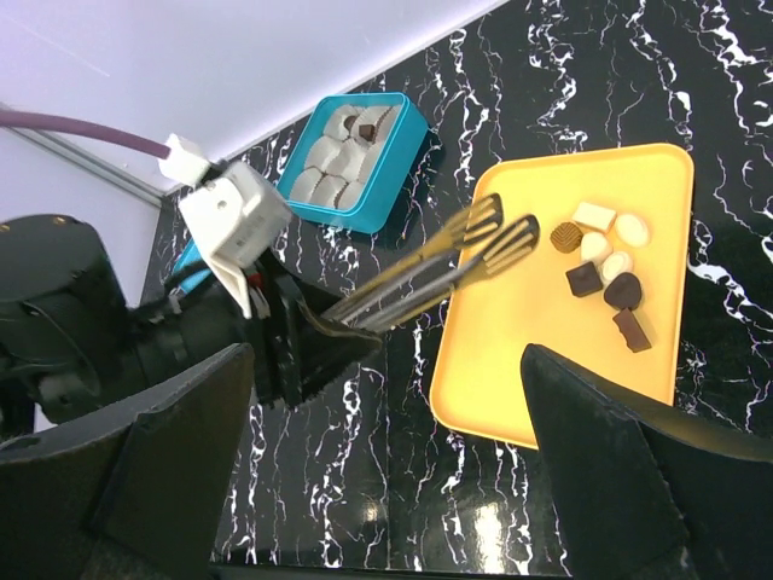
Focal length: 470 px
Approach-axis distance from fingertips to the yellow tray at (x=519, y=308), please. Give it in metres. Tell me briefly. 0.221 m or so.
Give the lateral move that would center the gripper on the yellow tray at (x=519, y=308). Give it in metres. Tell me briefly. Around 0.135 m right.
